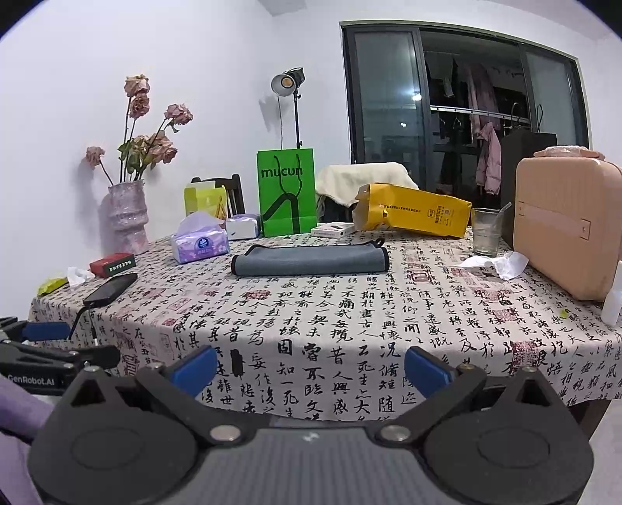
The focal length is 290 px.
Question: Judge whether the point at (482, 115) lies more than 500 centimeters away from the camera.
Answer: No.

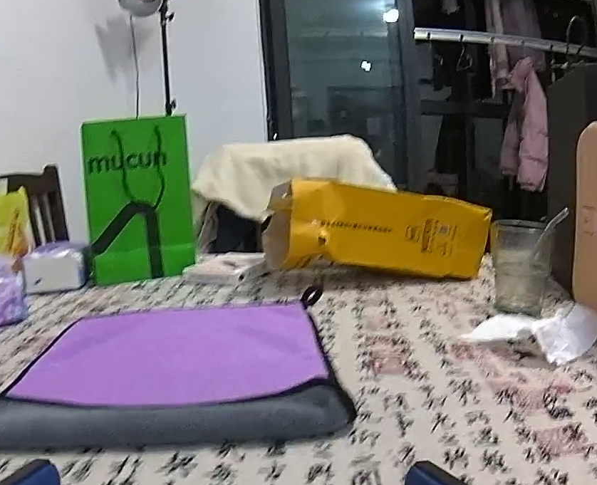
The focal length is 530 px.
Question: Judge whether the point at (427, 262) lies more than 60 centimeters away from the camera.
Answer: Yes.

